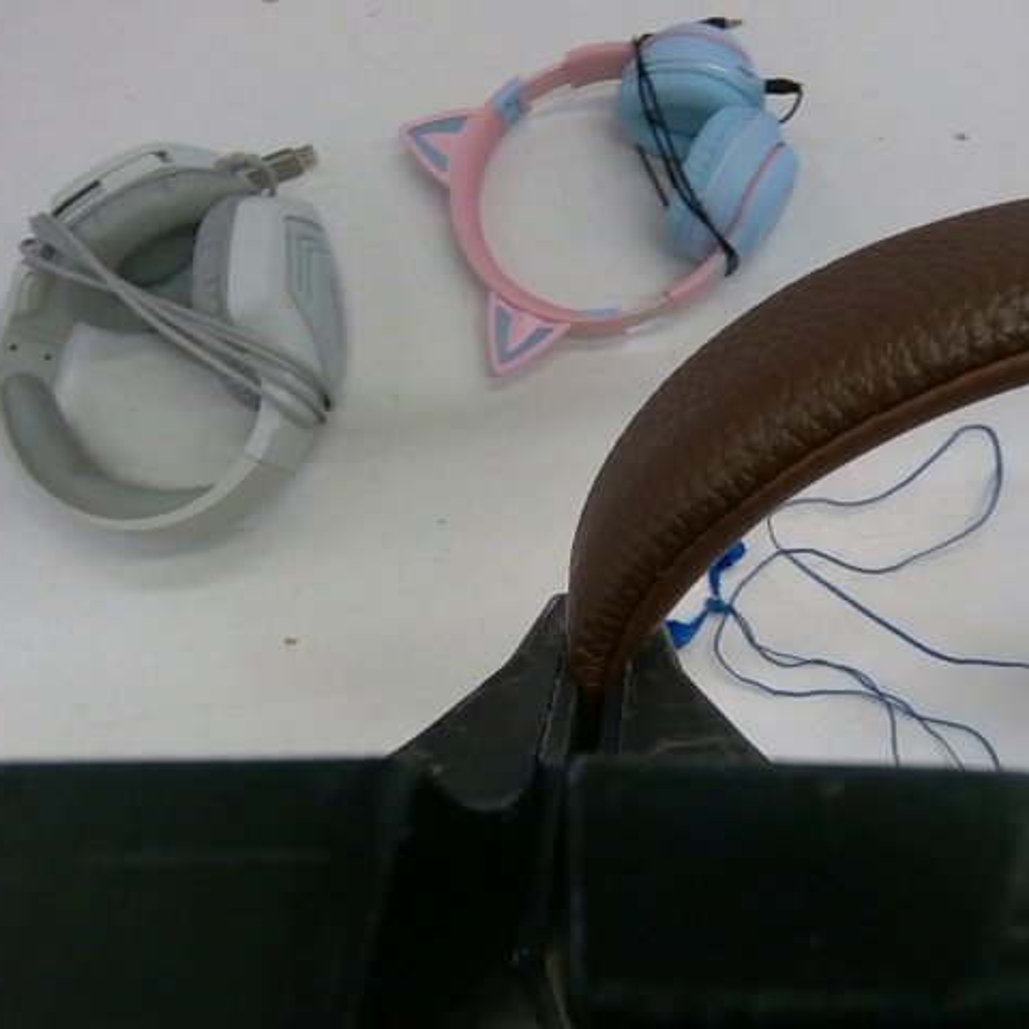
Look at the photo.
narrower than 36 centimetres, the headphones @ (691, 91)? (yes/no) yes
Which sits further from the lens, the headphones @ (691, 91) or the dark brown grained headband? headphones
